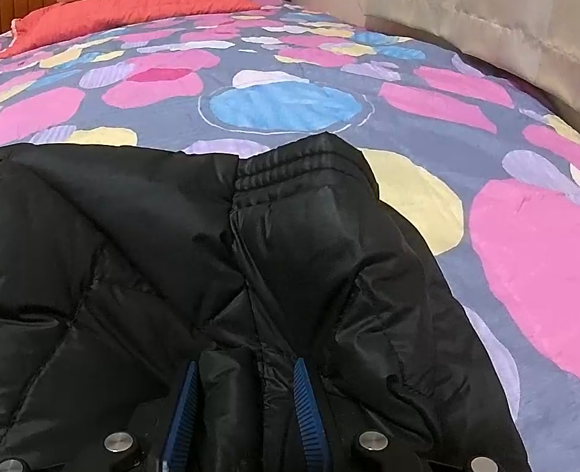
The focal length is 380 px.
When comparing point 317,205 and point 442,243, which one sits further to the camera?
point 442,243

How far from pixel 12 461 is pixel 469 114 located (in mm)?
442

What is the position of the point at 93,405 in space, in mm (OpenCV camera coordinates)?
(-59, 50, 93)

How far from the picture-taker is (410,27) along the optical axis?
691mm

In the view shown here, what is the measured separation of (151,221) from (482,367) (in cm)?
11.8

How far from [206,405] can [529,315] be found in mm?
154

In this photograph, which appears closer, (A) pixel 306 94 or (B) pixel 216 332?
(B) pixel 216 332

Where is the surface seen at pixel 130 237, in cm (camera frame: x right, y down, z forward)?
(-5.5, 0.0, 12.1)

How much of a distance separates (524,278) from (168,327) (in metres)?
0.18

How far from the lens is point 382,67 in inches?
19.16

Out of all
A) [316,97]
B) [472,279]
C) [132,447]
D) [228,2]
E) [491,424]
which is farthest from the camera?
[228,2]

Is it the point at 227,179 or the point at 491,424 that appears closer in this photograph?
the point at 491,424

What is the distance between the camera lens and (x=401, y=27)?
0.72m

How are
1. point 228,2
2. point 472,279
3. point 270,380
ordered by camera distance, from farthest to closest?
point 228,2, point 472,279, point 270,380

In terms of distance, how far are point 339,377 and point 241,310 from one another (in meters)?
0.04

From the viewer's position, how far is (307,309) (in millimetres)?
106

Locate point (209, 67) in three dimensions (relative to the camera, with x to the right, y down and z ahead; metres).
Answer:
(-0.098, -0.222, 0.442)

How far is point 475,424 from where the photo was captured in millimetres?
86

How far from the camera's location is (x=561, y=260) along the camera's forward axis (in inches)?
7.29

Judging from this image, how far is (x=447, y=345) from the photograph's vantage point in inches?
3.91

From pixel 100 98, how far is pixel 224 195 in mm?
340

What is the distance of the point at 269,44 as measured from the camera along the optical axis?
592 millimetres

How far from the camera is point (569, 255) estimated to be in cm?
18.9
